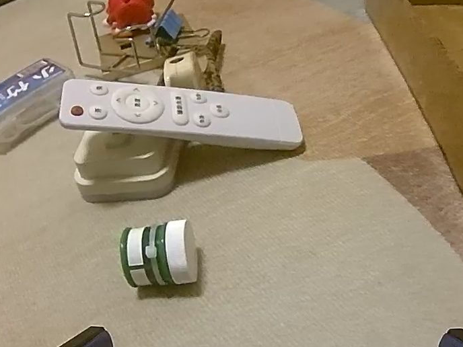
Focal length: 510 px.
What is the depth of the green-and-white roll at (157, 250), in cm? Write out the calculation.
Physical size ≈ 3.0 cm
Edge pixels: (153, 225), (163, 286)
Size in pixels = √((163 - 153)² + (286 - 225)²) = 62 px
Distance from the camera = focal length × physical size / size in pixels = 510 × 3.0 / 62 = 24.7 cm
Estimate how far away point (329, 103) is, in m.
0.35
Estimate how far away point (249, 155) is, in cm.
31.4
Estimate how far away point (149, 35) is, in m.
0.43
